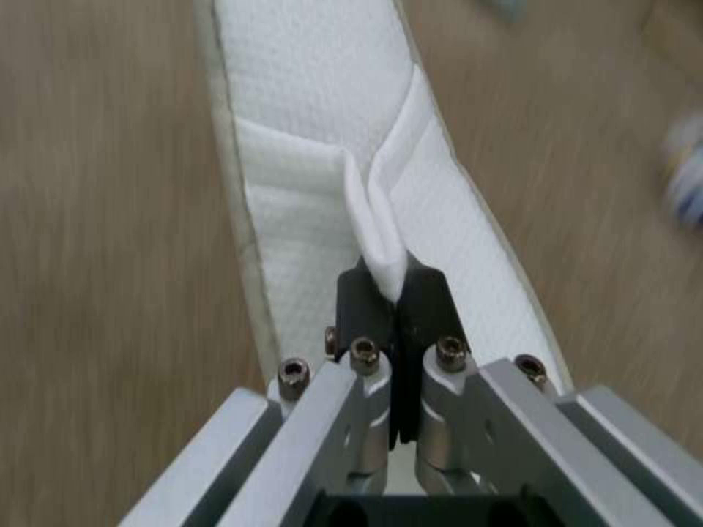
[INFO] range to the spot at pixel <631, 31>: 547 mm.
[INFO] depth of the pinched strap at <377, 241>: 123 mm.
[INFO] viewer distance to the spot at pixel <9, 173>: 226 mm.
